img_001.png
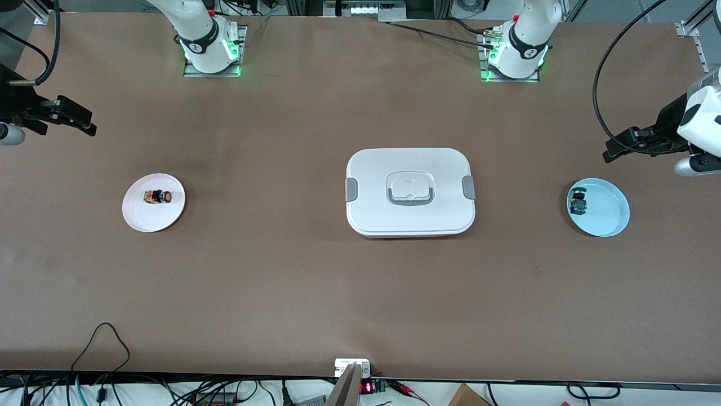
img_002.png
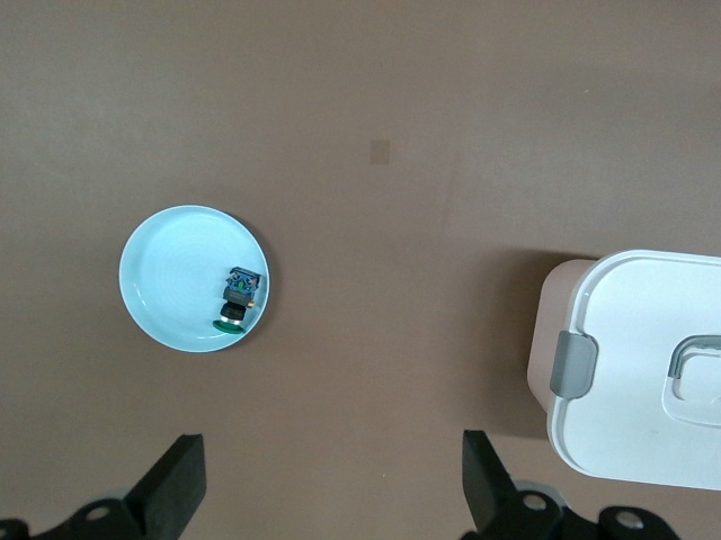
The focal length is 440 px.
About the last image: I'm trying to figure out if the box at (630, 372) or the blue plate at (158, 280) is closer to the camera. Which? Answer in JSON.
{"result": "box"}
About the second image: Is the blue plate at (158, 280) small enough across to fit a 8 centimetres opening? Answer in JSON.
{"result": false}
